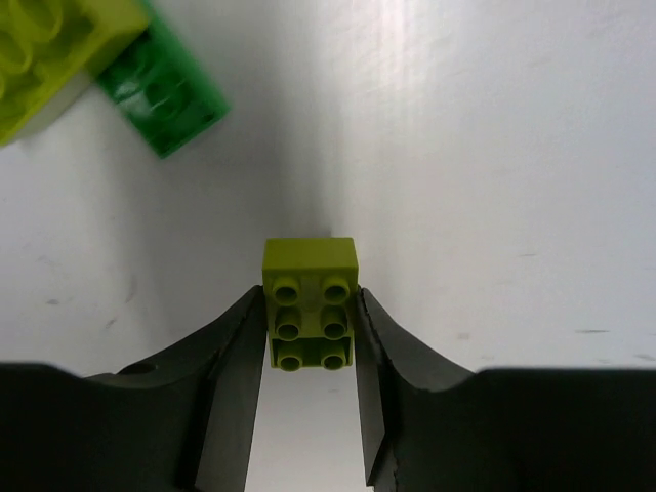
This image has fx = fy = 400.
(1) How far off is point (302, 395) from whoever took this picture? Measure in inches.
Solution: 8.4 inches
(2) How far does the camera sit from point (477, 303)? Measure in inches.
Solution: 7.5 inches
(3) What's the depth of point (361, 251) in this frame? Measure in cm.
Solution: 17.4 centimeters
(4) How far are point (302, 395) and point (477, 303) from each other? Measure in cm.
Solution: 10.1 centimeters
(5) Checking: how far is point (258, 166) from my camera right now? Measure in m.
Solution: 0.154 meters
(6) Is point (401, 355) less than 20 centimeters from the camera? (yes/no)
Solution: yes
